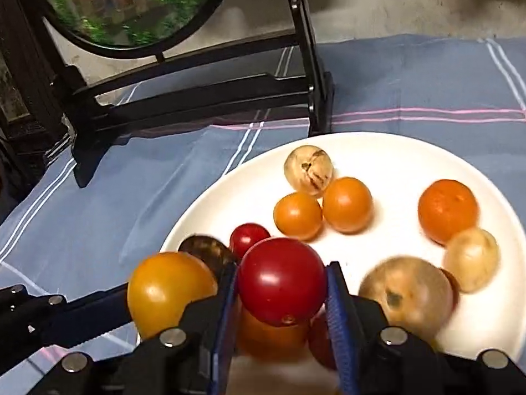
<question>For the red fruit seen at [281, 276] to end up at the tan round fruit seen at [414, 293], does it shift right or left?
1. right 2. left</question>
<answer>1</answer>
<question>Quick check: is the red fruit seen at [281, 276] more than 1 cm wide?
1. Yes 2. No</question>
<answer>1</answer>
